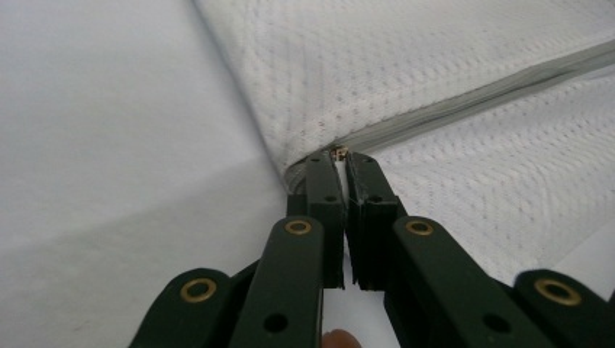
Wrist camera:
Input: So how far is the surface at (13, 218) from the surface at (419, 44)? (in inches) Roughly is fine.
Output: About 8 inches.
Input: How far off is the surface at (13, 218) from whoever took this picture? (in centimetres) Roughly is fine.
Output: About 10 centimetres.
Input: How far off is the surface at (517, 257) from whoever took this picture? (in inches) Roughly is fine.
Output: About 7 inches.
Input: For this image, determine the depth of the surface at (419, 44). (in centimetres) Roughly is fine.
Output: About 20 centimetres.
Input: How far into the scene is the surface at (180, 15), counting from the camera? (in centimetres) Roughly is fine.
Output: About 15 centimetres.
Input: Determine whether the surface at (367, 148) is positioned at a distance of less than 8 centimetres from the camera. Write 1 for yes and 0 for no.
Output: 0
